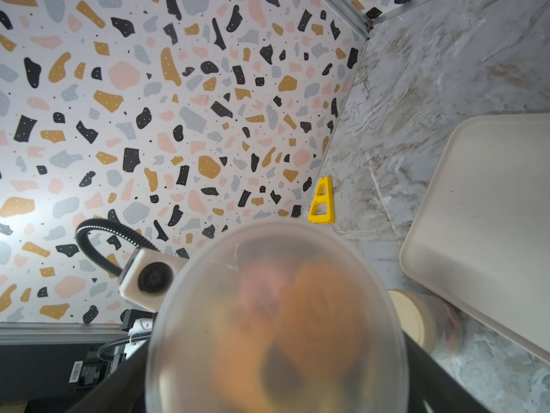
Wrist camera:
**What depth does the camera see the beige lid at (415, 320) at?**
11.2 inches

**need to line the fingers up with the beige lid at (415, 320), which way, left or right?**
right

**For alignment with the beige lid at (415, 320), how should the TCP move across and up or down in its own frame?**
right: 6.5 inches and down: 6.2 inches

